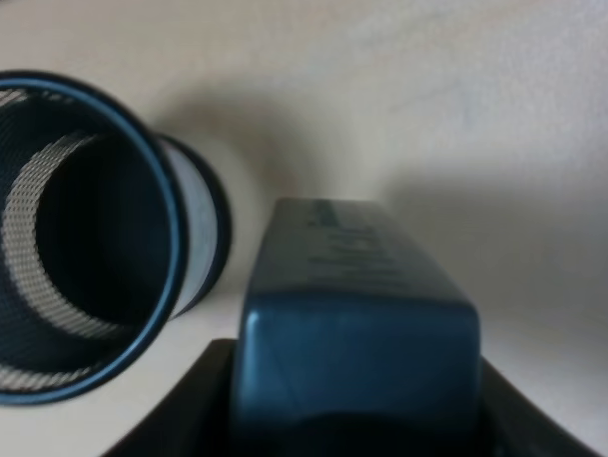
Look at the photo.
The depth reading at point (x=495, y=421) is 3.4 inches.
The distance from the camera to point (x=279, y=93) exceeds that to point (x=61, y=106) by 3.0 inches.
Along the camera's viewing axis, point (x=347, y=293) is 3.2 inches out.
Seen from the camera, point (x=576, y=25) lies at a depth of 9.8 inches.
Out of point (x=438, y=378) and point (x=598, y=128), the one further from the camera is point (x=598, y=128).
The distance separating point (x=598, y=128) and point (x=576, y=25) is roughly 1.7 inches.
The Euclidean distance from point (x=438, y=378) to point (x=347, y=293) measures 0.6 inches.
